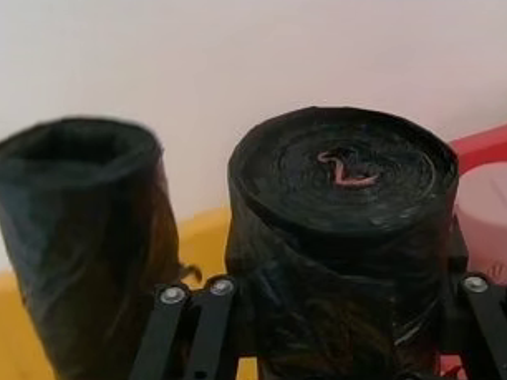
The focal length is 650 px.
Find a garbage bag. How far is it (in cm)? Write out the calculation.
Pixel: (78, 190)
Edges: (21, 298), (176, 250)
Size in the image = √((176 − 21)² + (298 − 250)²) = 162 px
Physical size ≈ 4.4 cm
Depth = focal length × physical size / size in the image = 650 × 4.4 / 162 = 17.7 cm
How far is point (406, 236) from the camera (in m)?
0.130
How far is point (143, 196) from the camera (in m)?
0.176
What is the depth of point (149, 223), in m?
0.180
